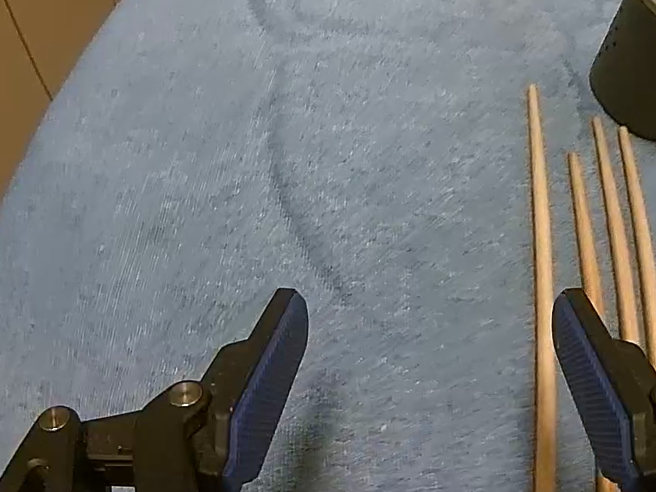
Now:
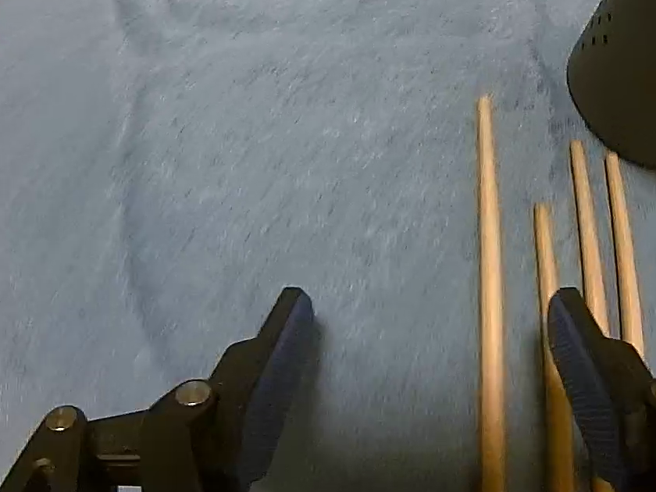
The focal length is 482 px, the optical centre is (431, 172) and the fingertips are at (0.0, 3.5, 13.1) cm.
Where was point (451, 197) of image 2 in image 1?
[510, 143]
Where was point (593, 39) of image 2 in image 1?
[606, 47]
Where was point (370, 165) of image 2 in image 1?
[454, 119]
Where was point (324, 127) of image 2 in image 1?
[421, 96]
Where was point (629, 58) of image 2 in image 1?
[631, 55]
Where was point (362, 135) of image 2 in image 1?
[448, 102]
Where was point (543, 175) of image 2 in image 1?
[574, 137]
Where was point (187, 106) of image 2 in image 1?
[320, 75]
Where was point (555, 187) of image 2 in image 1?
[583, 145]
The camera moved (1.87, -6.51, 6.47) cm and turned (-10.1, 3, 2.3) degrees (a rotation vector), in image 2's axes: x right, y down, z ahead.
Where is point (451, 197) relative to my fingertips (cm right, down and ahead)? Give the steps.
In image 1: (510, 143)
Lens distortion: small
Without the rotation = (510, 143) rotated by (10.1, -3, -2.3) degrees = (483, 54)
Parallax in y = 54 - 197 = -143 px
Pixels from centre = 54 - 172 = -118 px
Depth = (focal length * move down - pixels from centre * move ahead) / parallax = (482 * (-6.51) - (-118) * 6.47) / (-143) = (-3137.82 - (-763.46)) / (-143) = -2374.36 / (-143) = 16.6 cm
Right of the camera = (x - centre x) * depth / focal length = (451 - 431) * 16.6 / 482 = 0.7 cm
Down from the camera = (y - centre y) * depth / focal length = (197 - 172) * 16.6 / 482 = 0.9 cm
Offset = (right, down, depth) - fingertips = (0.7, 0.9, 16.6) - (0.0, 3.5, 13.1) = (0.7, -2.6, 3.5) cm
Would the fingertips close on that exact spot? no
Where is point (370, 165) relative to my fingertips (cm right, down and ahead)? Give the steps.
In image 1: (454, 119)
Lens distortion: small
Without the rotation = (454, 119) rotated by (10.1, -3, -2.3) degrees = (425, 30)
Parallax in y = 30 - 165 = -135 px
Pixels from centre = 30 - 172 = -142 px
Depth = (focal length * move down - pixels from centre * move ahead) / parallax = (482 * (-6.51) - (-142) * 6.47) / (-135) = (-3137.82 - (-918.74)) / (-135) = -2219.08 / (-135) = 16.4 cm
Right of the camera = (x - centre x) * depth / focal length = (370 - 431) * 16.4 / 482 = -2.1 cm
Down from the camera = (y - centre y) * depth / focal length = (165 - 172) * 16.4 / 482 = -0.2 cm
Offset = (right, down, depth) - fingertips = (-2.1, -0.2, 16.4) - (0.0, 3.5, 13.1) = (-2.1, -3.7, 3.3) cm
Would the fingertips close on that exact spot? no
